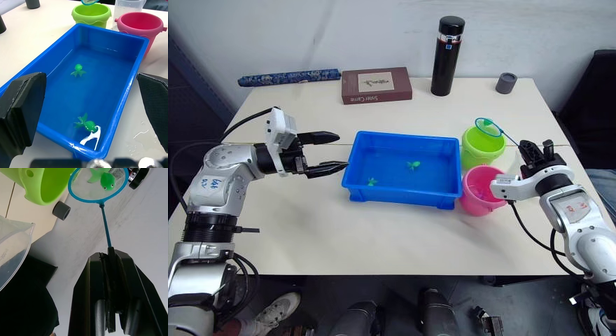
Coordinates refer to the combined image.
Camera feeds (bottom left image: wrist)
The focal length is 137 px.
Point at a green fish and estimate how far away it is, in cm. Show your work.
Position in the image: (106, 180)
Opposite edges: (89, 179), (114, 179)
Apparent span = 114 - 89 = 25 px
Physical span ≈ 3.3 cm
Distance from the camera = focal length · physical span / apparent span = 137 · 3.3 / 25 = 18.1 cm
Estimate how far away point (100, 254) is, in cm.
9.1
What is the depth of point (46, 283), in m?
0.817
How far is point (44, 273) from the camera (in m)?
0.797
